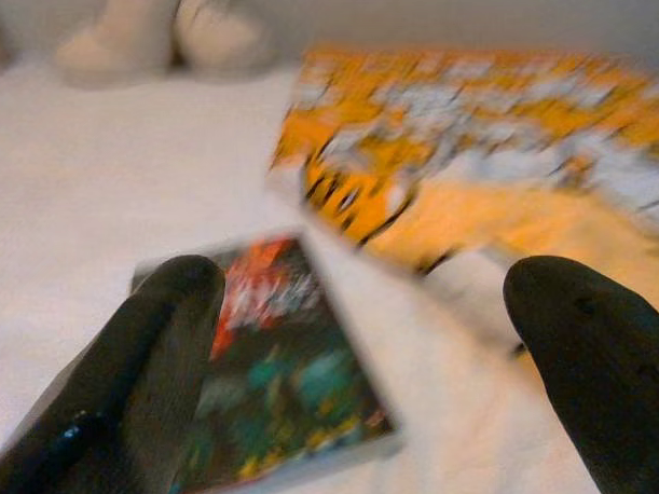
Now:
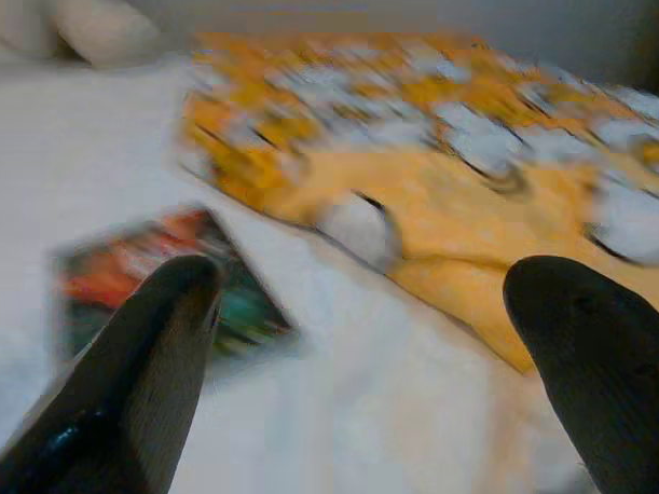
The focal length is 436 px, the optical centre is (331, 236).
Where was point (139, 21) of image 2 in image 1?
[252, 27]
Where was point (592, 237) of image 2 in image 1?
out of view
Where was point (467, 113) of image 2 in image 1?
[611, 148]
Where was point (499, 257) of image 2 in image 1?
out of view
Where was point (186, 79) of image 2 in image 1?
[290, 88]
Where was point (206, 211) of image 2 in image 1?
[295, 243]
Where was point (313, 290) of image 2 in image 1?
[411, 371]
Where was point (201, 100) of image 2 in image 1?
[302, 112]
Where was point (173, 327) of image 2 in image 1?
on the gripper
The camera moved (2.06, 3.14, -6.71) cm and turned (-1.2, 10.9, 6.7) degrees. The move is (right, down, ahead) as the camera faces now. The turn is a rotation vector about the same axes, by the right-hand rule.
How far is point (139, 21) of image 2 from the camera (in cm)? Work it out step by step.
Same point in image 1: (252, 27)
Lens distortion: small
With the camera's turn undone = (252, 27) rotated by (1.2, -10.9, -6.7) degrees = (134, 19)
Parallax in x = 134 - 139 = -5 px, too small to triangulate
Depth by eye ~ 96.0 cm
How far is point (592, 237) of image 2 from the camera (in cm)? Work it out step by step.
Same point in image 1: out of view, so can't triangulate
Depth by eye ~ 31.6 cm
